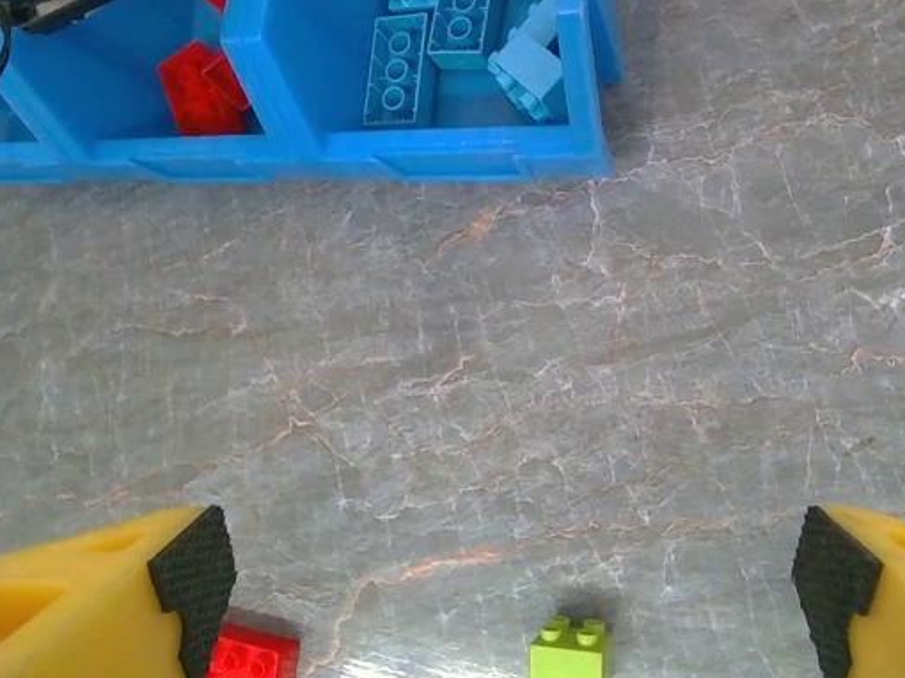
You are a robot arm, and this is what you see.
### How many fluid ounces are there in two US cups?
16 fluid ounces

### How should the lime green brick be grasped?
It should be gripped gently but firmly by two opposite flat sides, keeping the studs on top clear.

### What up/down adjustment of the end effector, in its own frame, centers it on the lime brick seen at [572, 655]?
Down: 198 millimeters.

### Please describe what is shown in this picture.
The picture shows a grey, veined surface with a red brick and a lime green brick near the bottom, yellow gripper fingers with black pads on either side, and a blue compartmented container holding red and light blue bricks at the top.

### What is the lateral distance, with direction, from the gripper tips to the lime brick seen at [572, 655]?
Right: 26 millimeters.

### does the gripper need to shift left to line up with the blue tray seen at [467, 158]
Yes.

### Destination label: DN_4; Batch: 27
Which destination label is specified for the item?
The specified destination label is DN_4.

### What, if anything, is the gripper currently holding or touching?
The gripper is open and does not appear to be holding or touching anything.

